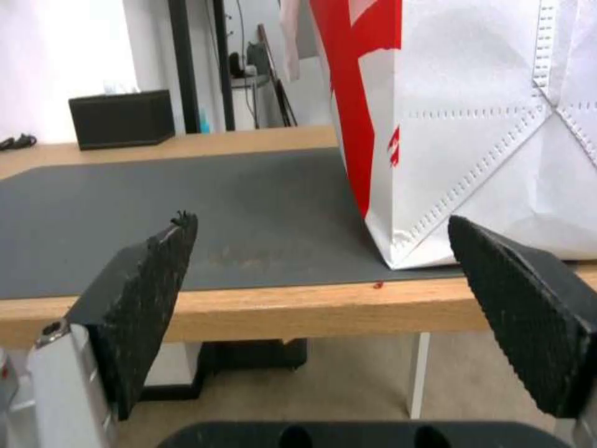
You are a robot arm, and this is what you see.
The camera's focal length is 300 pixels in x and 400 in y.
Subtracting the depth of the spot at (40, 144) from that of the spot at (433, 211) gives -24.6 inches.
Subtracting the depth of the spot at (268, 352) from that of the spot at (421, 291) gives -39.6 inches.
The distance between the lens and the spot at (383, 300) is 9.5 inches.
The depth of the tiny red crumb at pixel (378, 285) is 10.1 inches.
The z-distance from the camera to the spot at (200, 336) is 10.0 inches.
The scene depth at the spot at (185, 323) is 9.9 inches.
